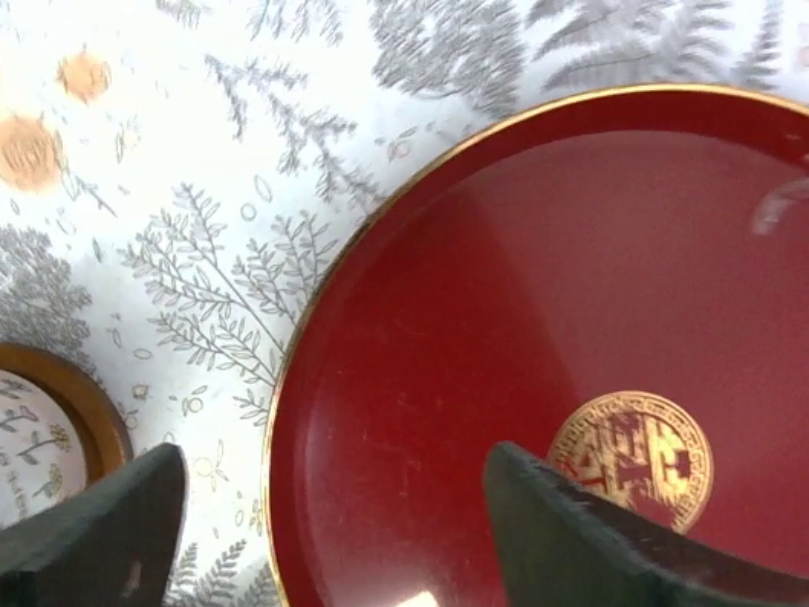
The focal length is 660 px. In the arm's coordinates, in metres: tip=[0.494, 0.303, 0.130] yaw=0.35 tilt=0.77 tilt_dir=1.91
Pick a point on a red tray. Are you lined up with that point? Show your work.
Red tray: at (658, 294)
Spot straight below the gripper: (335, 388)
Error right in the picture ~ 0.131 m
Error up in the picture ~ 0.036 m
Picture right, in the arm's axes = (cos(yaw), sin(yaw)) = (cos(0.35), sin(0.35)) = (0.939, 0.343)
Picture up, in the arm's axes = (-sin(yaw), cos(yaw)) = (-0.343, 0.939)
Move = error right * picture right + error up * picture up = 0.131 * (0.939, 0.343) + 0.036 * (-0.343, 0.939) = (0.111, 0.079) m
New position = tip + move = (0.494, 0.303) + (0.111, 0.079) = (0.605, 0.382) m
Length of the move = sqrt(0.111**2 + 0.079**2) = 0.136 m
Lined up (within 0.02 m)? 0.136 >= 0.02, so no
